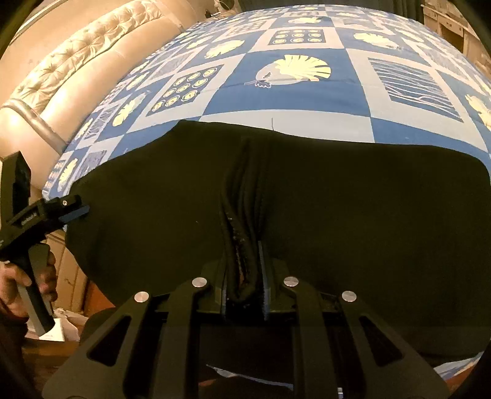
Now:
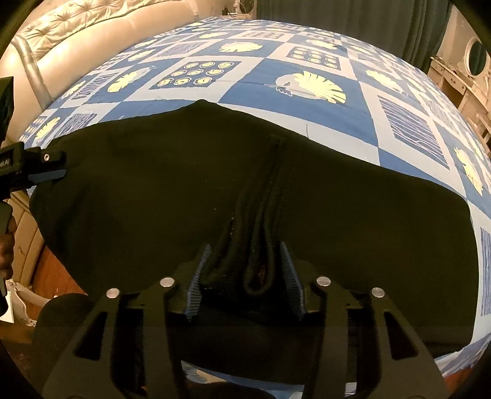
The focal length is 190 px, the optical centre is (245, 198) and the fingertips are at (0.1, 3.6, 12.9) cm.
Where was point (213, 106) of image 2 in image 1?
[192, 124]
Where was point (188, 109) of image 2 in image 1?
[172, 132]
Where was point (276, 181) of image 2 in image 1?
[247, 183]
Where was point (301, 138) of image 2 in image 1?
[267, 134]
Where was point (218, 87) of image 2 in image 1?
[202, 98]
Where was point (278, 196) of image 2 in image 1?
[252, 197]
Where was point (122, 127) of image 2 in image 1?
[124, 162]
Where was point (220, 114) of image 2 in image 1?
[199, 130]
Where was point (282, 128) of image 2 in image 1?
[251, 128]
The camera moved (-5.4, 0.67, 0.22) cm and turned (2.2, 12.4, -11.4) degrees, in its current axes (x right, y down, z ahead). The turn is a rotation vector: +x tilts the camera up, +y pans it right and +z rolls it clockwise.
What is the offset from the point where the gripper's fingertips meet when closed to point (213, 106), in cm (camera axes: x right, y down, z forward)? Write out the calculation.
Match in image 1: (192, 124)
Lens distortion: small
Corrected for the turn = (192, 124) rotated by (-2.2, -12.4, 11.4) degrees = (162, 113)
Parallax in x = 162 - 213 = -51 px
Pixels from centre = 162 - 245 = -83 px
Depth = (focal length * move right - pixels from centre * move ahead) / parallax = (190 * (-5.4) - (-83) * 0.22) / (-51) = (-1026 - (-18.26)) / (-51) = -1007.74 / (-51) = 19.8 cm
Right of the camera ≈ -3.7 cm
Down from the camera ≈ -10.5 cm
From the fingertips = (right, down, depth) - fingertips = (-3.7, -10.5, 19.8) - (0.1, 3.6, 12.9) = (-3.8, -14.1, 6.9) cm
Is that point where the fingertips would close? no
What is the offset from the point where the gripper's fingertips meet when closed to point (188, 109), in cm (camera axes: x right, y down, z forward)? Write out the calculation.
Match in image 1: (172, 132)
Lens distortion: large, but it has little effect on this depth
Corrected for the turn = (172, 132) rotated by (-2.2, -12.4, 11.4) degrees = (138, 115)
Parallax in x = 138 - 188 = -50 px
Pixels from centre = 138 - 245 = -107 px
Depth = (focal length * move right - pixels from centre * move ahead) / parallax = (190 * (-5.4) - (-107) * 0.22) / (-50) = (-1026 - (-23.54)) / (-50) = -1002.46 / (-50) = 20.0 cm
Right of the camera ≈ -6.8 cm
Down from the camera ≈ -10.5 cm
From the fingertips = (right, down, depth) - fingertips = (-6.8, -10.5, 20.0) - (0.1, 3.6, 12.9) = (-6.9, -14.1, 7.1) cm
Is that point where the fingertips would close? no
